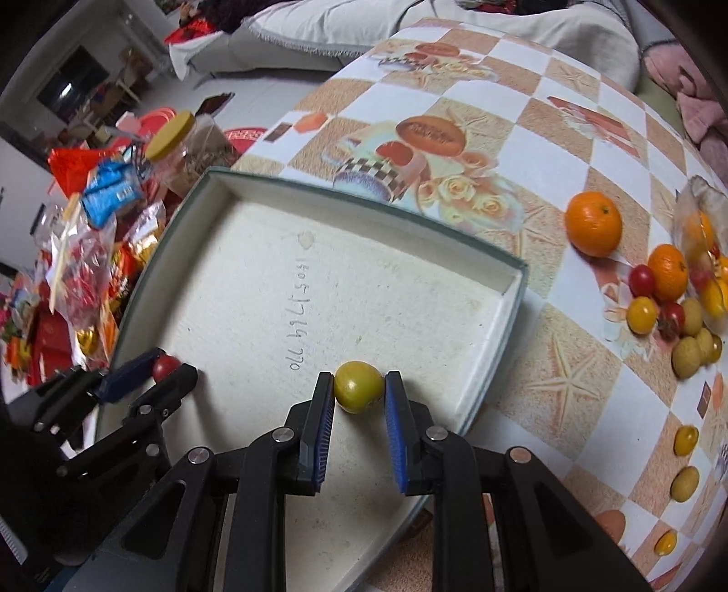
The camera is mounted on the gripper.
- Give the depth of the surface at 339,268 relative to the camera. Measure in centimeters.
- 15.3 centimeters
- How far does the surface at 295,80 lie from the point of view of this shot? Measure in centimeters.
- 112.8 centimeters
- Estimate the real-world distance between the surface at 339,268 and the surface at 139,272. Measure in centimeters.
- 43.3 centimeters
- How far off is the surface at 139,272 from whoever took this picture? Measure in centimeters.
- 37.6 centimeters
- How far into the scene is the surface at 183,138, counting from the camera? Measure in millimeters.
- 310 millimeters
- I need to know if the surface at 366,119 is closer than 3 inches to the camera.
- nope
